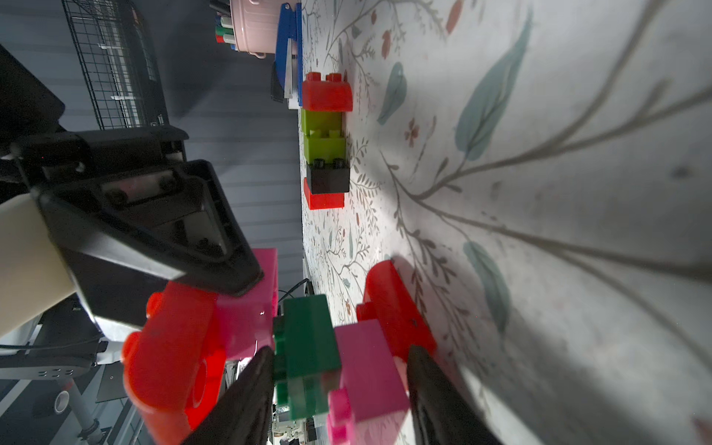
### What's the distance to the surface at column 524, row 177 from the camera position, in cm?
5.6 centimeters

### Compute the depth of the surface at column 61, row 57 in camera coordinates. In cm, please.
51.4 centimeters

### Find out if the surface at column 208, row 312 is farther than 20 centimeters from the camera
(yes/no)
no

